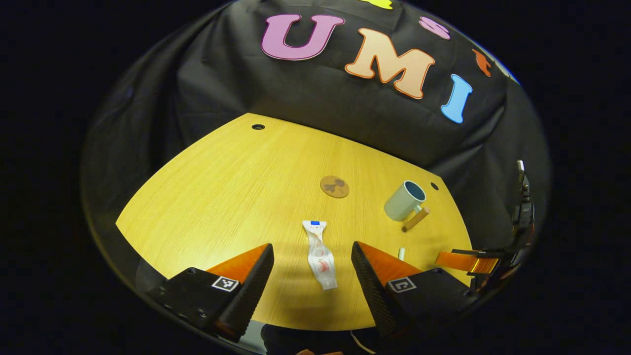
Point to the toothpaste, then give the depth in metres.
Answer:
(320,254), 0.241 metres

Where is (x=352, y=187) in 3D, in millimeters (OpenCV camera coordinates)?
(104, 19, 429)

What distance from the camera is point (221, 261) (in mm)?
191

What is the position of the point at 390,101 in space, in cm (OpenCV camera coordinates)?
(31.7, -38.2, 53.2)

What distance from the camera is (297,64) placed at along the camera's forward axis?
46.5 centimetres

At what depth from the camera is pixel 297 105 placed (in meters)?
0.620

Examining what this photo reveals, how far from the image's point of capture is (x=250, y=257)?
108mm

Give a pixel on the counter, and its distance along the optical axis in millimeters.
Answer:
[222,197], 290 millimeters

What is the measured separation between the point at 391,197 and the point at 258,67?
2.485ft

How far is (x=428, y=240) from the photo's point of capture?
33.1 centimetres

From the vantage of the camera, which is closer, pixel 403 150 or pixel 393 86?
pixel 393 86

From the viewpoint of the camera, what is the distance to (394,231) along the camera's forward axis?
335mm

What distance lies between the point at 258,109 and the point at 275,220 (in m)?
0.626

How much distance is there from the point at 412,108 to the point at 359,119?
0.853 feet

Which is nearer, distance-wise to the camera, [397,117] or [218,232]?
[218,232]

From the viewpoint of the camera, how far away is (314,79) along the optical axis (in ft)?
1.686

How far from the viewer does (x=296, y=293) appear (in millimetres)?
187

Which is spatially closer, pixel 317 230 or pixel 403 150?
pixel 317 230

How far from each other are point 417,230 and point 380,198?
154mm
